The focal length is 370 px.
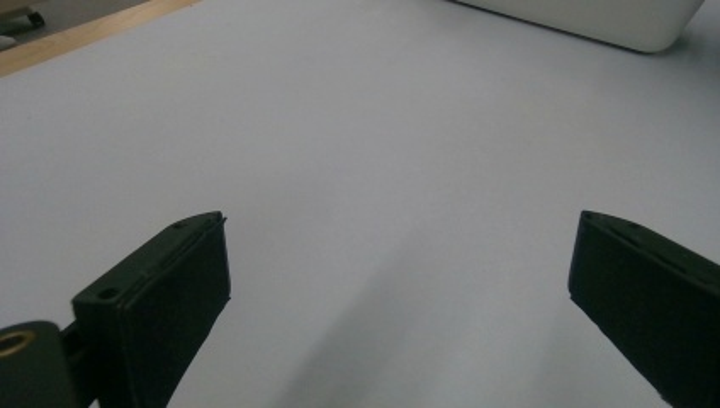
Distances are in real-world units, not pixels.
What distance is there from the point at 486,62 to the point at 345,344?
25.3 centimetres

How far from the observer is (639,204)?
7.98 inches

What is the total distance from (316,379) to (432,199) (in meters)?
0.109

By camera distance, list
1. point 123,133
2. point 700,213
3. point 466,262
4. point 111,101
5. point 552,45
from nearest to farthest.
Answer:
point 466,262 → point 700,213 → point 123,133 → point 111,101 → point 552,45

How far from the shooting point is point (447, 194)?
206mm

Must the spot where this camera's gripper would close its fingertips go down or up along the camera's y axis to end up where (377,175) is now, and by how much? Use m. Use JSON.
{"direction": "up", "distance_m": 0.024}

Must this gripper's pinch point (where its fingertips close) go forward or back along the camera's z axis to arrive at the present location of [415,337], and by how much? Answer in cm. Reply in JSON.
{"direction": "forward", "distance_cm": 4.1}

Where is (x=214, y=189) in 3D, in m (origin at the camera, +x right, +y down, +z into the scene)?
(-0.082, -0.008, 0.207)

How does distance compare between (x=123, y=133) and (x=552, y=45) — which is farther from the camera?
(x=552, y=45)

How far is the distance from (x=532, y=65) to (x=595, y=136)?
91mm

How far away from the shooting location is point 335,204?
20.1 cm

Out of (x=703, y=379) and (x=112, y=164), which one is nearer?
(x=703, y=379)

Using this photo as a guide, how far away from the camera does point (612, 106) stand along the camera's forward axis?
0.861 feet

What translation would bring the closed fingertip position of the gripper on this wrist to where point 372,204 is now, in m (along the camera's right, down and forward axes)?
(-0.003, -0.007, 0.087)

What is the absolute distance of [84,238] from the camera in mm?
185

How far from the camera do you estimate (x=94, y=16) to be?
5.387ft

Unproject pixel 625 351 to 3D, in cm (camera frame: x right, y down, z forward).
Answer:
(5.7, 3.2, 7.9)

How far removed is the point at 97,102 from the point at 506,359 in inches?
11.89

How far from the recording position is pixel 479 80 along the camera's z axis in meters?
0.282

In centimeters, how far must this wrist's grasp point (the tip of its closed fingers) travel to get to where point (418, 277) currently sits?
6.7

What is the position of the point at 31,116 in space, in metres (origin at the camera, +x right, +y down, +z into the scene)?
(-0.224, -0.060, 0.249)

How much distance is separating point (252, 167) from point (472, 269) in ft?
0.447

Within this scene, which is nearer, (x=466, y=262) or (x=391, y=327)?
(x=391, y=327)

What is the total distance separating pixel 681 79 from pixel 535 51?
0.110 metres

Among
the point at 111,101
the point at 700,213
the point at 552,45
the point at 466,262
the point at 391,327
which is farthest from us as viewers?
the point at 552,45

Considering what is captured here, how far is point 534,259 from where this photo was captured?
0.179 meters

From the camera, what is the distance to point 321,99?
265 mm
